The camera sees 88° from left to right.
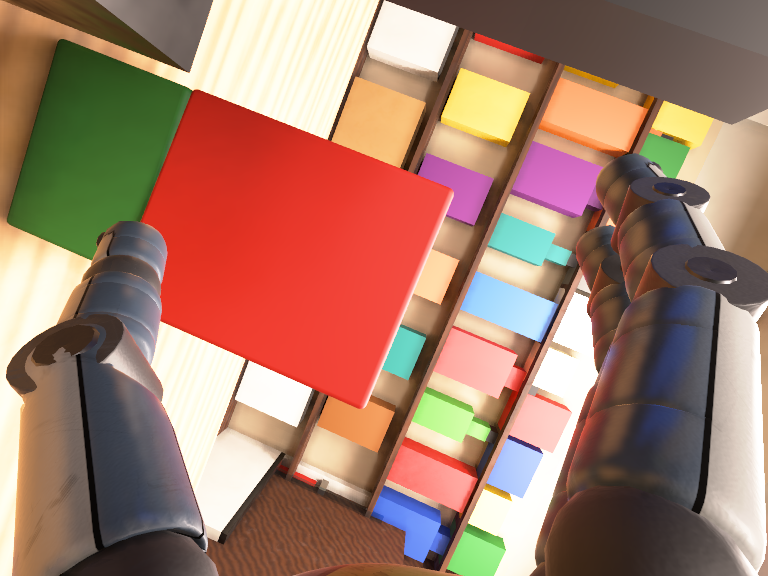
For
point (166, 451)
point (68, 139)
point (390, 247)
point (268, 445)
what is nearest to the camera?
point (166, 451)

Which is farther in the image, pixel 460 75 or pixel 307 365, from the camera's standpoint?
pixel 460 75

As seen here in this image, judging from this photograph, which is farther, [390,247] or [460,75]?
[460,75]

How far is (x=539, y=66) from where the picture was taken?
2.116 meters

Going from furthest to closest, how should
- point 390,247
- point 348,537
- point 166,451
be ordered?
point 348,537, point 390,247, point 166,451

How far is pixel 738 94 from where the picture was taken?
139mm

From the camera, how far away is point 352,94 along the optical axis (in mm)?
2116

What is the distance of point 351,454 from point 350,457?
0.066ft

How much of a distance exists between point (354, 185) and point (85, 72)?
0.235 m

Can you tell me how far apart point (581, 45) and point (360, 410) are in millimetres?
2265

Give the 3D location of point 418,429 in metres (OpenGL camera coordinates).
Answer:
(0.202, -0.829, -2.335)

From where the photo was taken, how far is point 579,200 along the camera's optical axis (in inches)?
79.96

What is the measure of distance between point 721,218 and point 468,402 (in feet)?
6.005

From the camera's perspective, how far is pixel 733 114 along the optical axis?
0.150 meters

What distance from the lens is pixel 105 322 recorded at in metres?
0.082

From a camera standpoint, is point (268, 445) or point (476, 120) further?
point (268, 445)

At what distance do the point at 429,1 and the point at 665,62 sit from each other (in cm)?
8.9

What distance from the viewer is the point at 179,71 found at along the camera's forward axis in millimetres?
451

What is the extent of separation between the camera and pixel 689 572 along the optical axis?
1.37 inches

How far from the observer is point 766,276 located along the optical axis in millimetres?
65

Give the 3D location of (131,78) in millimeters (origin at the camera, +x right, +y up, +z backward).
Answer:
(-198, 164, -312)

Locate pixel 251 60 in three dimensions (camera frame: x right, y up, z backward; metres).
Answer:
(-0.189, 0.325, -0.569)

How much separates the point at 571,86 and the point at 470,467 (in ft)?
6.924
